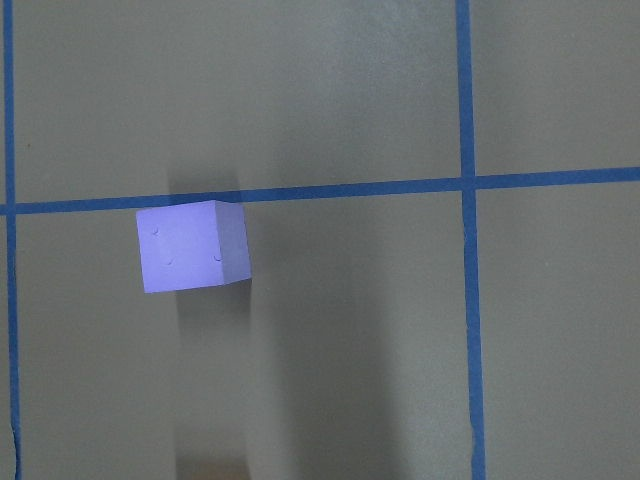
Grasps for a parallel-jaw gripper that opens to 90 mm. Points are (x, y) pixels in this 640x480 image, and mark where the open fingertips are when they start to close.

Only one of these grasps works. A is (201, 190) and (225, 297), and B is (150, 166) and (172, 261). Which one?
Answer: A

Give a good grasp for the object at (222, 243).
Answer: [[179, 193], [208, 301]]

